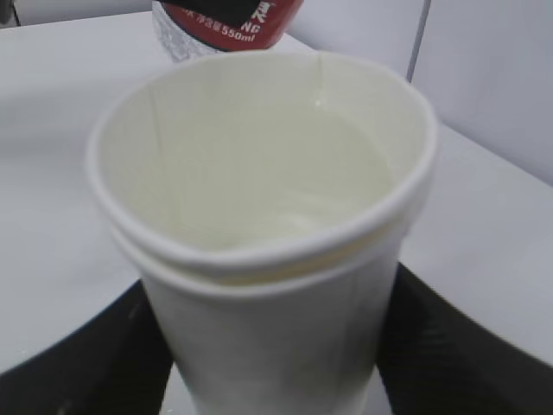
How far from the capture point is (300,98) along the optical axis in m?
0.12

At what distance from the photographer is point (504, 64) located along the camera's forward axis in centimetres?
32.5

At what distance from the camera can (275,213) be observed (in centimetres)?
13.6

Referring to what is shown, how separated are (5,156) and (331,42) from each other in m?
0.36

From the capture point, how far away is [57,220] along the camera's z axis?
0.883ft

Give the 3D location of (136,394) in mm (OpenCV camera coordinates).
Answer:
(-28, 40, 85)

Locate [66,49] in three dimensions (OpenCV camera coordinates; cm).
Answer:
(-26.6, -17.8, 53.6)

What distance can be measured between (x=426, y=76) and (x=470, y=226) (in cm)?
17.6

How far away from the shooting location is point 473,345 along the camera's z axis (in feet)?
0.25

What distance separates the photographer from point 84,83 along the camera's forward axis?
0.45m

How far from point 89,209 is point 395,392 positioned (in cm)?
23.5

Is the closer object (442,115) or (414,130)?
(414,130)

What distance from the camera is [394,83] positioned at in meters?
0.10

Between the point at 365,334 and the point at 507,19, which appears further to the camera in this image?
the point at 507,19

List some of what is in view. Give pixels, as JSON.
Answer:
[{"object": "cup", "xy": [260, 284]}]

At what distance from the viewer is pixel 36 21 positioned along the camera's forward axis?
63.8cm

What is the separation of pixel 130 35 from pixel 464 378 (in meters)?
0.62

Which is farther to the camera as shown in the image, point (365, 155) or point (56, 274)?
point (56, 274)
